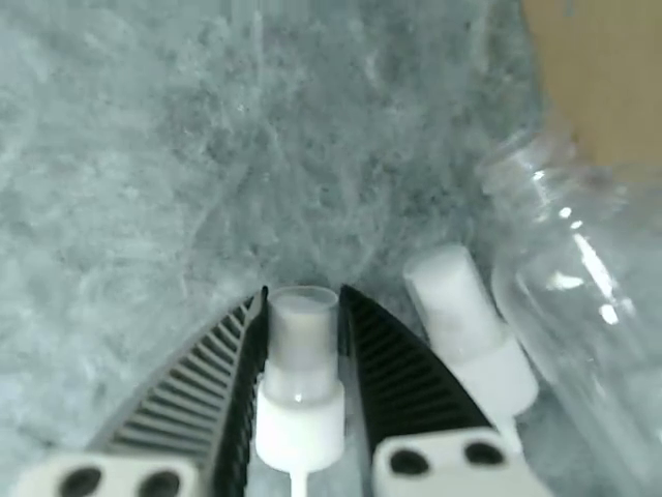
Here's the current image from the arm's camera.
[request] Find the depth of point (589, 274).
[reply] 11.8 cm
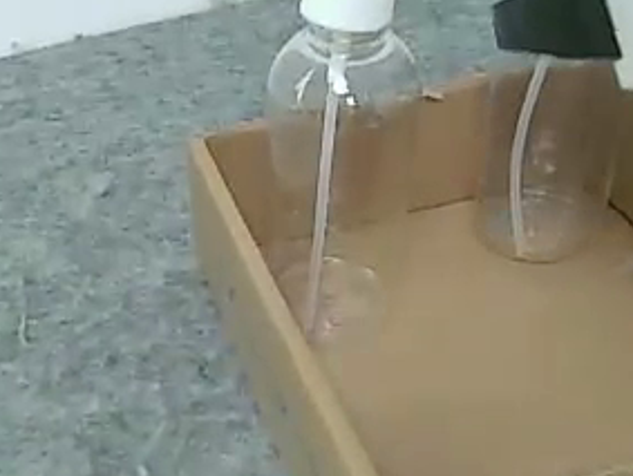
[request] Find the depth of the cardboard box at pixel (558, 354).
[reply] 30.4 cm
